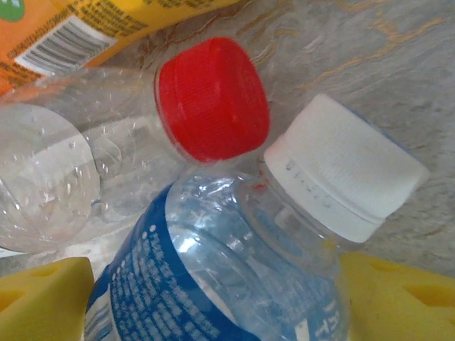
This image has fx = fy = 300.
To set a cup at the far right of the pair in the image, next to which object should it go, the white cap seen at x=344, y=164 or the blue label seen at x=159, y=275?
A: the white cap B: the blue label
A

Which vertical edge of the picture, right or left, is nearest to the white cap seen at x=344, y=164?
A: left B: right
B

